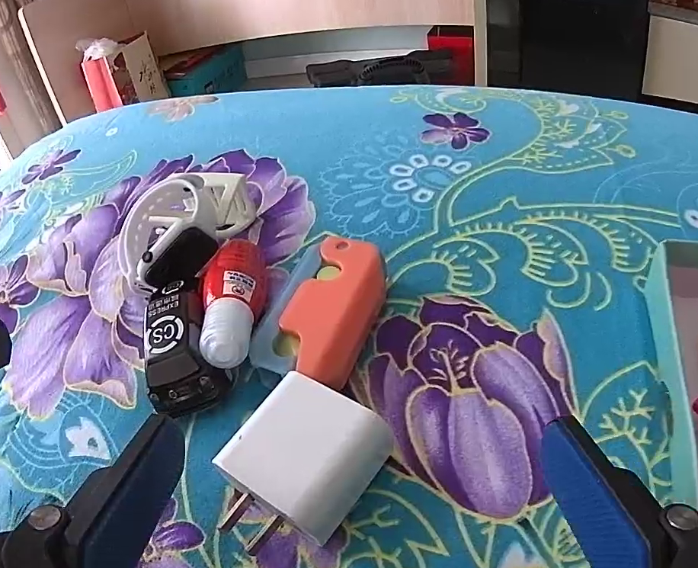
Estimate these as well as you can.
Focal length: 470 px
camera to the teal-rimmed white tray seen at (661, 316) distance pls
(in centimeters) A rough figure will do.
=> Looks like 15 centimetres.
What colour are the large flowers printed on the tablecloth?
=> Purple
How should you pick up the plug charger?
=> Grip it by the sides of its body and keep your jaws off the metal prongs.
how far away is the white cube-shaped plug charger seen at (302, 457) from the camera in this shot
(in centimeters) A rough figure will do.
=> It's 13 centimetres away.
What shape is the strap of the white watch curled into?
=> A rounded loop
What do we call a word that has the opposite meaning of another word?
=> A word with the opposite meaning is called an antonym.
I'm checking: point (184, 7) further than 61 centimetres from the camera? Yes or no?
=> yes
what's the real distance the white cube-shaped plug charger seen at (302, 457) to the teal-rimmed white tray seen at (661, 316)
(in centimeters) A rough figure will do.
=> Approximately 14 centimetres.
